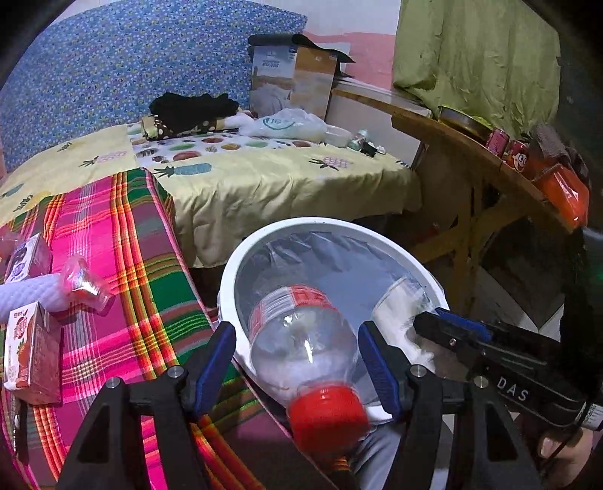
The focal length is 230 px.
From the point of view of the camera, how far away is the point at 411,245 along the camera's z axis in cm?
101.2

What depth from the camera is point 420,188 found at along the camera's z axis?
955 millimetres

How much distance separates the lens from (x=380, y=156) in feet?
3.257

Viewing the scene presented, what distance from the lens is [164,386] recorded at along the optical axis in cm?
6.3

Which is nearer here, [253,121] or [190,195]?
[190,195]

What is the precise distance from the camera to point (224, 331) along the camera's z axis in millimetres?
104

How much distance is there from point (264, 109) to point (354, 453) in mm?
1454

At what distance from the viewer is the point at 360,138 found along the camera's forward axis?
3.376ft

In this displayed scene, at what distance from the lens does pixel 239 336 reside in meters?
0.157

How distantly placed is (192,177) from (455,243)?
694 mm

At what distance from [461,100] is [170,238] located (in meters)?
1.206

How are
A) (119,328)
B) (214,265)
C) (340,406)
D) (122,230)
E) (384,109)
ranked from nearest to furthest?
1. (340,406)
2. (119,328)
3. (122,230)
4. (384,109)
5. (214,265)

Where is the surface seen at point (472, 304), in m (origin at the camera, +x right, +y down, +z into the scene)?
(0.779, 0.180, 0.818)

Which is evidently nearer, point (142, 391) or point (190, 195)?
point (142, 391)

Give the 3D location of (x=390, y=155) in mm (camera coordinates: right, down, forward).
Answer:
(463, -552, 1023)

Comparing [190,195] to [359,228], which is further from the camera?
[190,195]

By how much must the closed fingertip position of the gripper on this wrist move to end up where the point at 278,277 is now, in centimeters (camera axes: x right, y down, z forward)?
(-2.7, -1.7, 17.2)

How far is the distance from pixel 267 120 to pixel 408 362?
106.7 cm

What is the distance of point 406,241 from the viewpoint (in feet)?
3.449

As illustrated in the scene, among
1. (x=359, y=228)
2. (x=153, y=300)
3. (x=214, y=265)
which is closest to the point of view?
(x=153, y=300)

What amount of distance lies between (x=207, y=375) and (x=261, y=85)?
4.677 feet

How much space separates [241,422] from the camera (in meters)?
0.120

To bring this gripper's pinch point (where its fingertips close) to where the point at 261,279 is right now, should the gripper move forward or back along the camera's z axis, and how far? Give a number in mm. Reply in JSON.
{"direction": "forward", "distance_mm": 144}

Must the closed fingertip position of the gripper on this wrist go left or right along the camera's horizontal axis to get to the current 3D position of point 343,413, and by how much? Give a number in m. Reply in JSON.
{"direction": "right", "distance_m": 0.019}

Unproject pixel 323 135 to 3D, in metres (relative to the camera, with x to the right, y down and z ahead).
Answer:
(0.113, -0.593, 0.951)

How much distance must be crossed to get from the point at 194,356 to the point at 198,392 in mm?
20

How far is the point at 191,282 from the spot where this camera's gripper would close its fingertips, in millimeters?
121
